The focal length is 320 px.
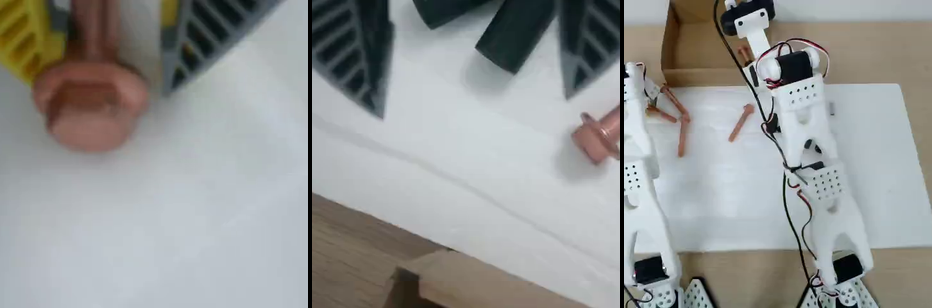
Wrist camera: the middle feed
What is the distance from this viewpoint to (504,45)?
22.0 centimetres

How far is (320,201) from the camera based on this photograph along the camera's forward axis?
259mm

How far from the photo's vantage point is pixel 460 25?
255mm

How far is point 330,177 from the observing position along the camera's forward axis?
0.262 metres

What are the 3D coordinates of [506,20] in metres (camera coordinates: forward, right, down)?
(0.220, 0.028, -0.092)

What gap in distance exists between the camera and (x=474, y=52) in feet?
0.828

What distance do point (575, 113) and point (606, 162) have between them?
43 millimetres

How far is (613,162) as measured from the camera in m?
0.231

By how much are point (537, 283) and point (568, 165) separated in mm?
89

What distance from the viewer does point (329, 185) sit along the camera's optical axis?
261 millimetres

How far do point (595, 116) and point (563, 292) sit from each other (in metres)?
0.130

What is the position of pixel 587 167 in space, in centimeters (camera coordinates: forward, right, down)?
(23.3, 9.0, 1.0)

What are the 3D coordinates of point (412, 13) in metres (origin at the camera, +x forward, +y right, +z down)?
(0.261, -0.043, -0.113)

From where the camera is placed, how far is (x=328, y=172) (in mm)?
262

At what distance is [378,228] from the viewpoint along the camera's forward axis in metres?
0.251
